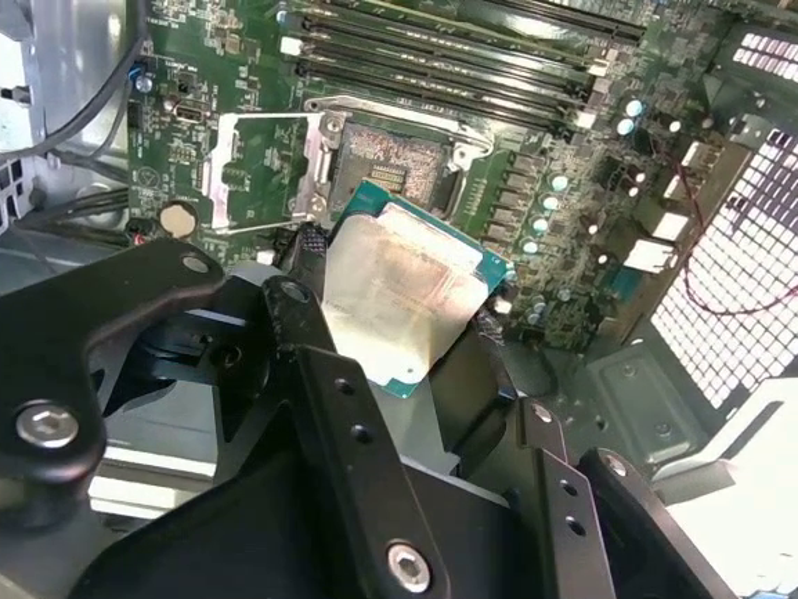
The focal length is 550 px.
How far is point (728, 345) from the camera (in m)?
0.253
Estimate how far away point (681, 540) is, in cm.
9.5
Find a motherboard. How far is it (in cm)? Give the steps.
Position in the image: (523, 118)
Opposite edges: (132, 175), (670, 175)
Span in pixels = 670 − 132 = 538 px
True span ≈ 29.5 cm
Distance from the camera = focal length × true span ÷ span in pixels = 550 × 29.5 ÷ 538 = 30.2 cm
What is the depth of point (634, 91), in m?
0.276
